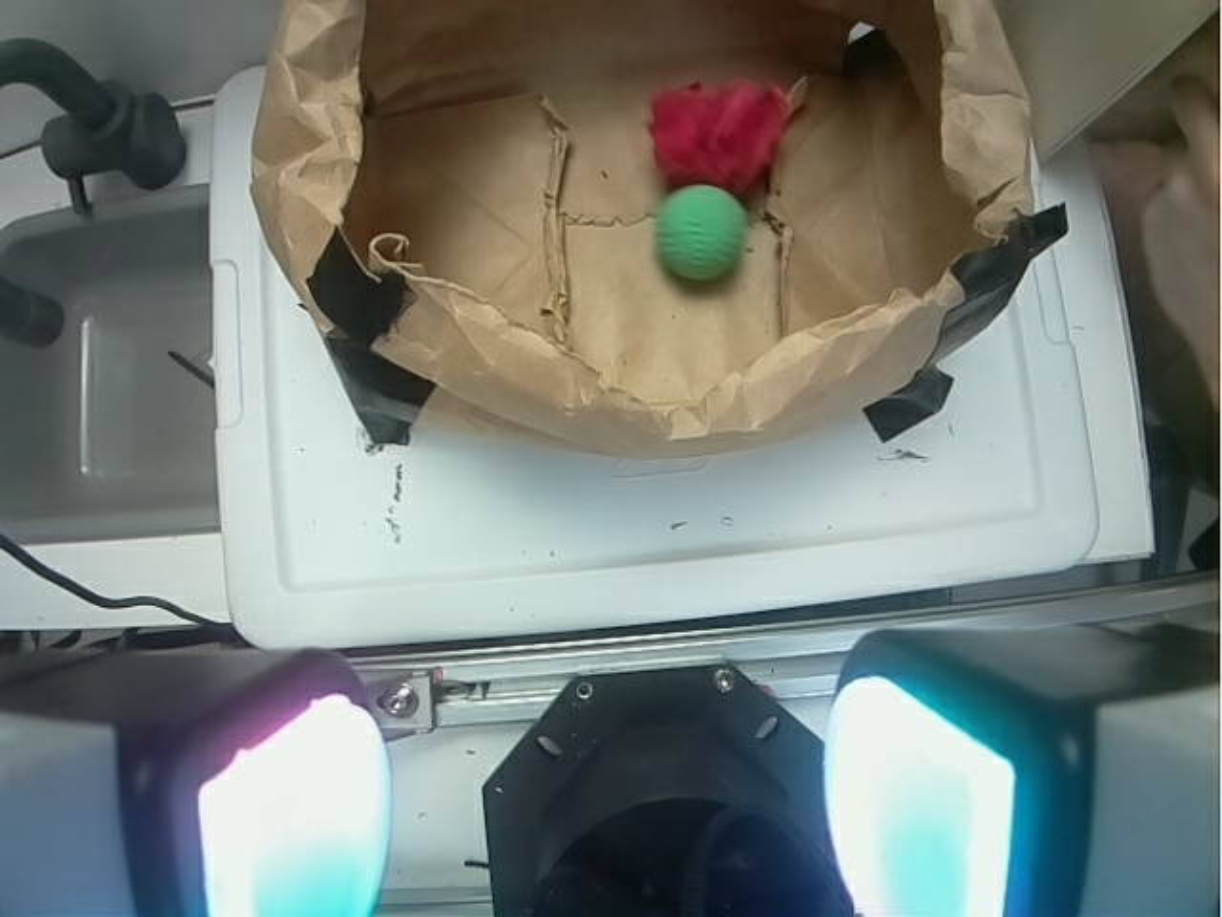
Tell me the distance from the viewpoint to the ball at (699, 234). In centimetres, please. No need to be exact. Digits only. 27
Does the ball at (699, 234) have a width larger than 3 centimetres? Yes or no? yes
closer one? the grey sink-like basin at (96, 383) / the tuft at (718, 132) tuft
